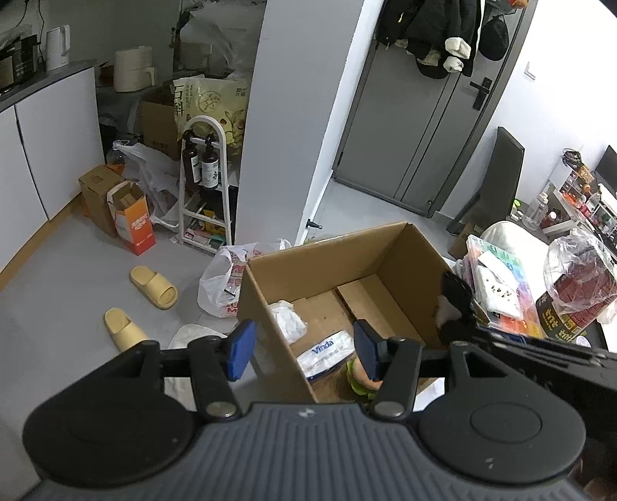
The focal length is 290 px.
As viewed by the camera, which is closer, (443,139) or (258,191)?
(258,191)

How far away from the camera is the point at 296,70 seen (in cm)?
65.3

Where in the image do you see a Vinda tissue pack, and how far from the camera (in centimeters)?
[328,352], 21.0 centimeters

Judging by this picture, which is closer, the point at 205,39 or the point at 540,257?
the point at 205,39

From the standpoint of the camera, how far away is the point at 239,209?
104.2 cm

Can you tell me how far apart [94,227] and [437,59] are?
6.239 ft

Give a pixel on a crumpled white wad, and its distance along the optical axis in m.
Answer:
[287, 317], 0.272 m

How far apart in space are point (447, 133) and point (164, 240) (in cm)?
165.1

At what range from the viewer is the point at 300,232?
1142mm

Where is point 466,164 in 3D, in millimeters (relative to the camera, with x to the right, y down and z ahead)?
(1006, -586, 1531)

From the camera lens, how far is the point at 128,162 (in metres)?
1.151

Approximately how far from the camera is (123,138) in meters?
1.283

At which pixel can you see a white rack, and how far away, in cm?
(226, 194), 98.0 cm

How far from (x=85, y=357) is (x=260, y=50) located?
1.177m

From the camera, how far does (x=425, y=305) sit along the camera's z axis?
12.59 inches

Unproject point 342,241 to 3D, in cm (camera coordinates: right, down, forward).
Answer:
(3.5, -1.7, 27.5)

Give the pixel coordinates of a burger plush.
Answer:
(360,375)

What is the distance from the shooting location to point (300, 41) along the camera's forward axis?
0.590m

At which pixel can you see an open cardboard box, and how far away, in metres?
[408,270], 0.333 metres

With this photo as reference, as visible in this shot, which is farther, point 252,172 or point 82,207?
point 82,207

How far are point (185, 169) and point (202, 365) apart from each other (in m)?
0.974

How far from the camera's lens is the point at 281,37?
59.1 cm

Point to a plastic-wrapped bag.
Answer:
(582, 278)
